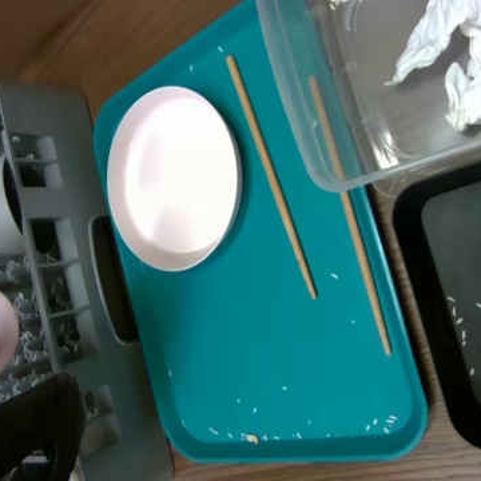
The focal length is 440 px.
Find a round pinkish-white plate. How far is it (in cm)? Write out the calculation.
Location: (175, 174)
Endpoints: (174, 87), (174, 270)
Size in pixels = 270 - 87 = 183 px
Physical size ~ 18.6 cm
Depth = focal length * physical size / size in pixels = 440 * 18.6 / 183 = 44.7 cm
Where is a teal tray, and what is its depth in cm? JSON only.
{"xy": [270, 366], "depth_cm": 41.7}
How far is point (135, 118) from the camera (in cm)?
46.9
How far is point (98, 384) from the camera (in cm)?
45.9
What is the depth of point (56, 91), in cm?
50.8
